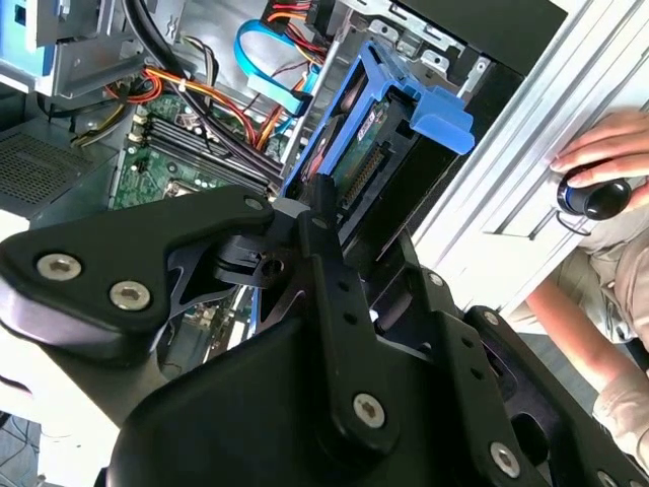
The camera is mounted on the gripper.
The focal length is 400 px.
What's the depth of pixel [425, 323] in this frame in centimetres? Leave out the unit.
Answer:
10.7
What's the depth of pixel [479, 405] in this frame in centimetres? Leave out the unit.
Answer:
7.8
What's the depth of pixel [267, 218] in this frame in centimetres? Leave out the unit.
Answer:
11.2
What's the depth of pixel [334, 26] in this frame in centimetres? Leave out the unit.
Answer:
24.6
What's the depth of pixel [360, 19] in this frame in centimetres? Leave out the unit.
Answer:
22.9
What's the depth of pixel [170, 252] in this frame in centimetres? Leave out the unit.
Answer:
8.4
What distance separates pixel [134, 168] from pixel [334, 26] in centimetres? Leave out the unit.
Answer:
27.3
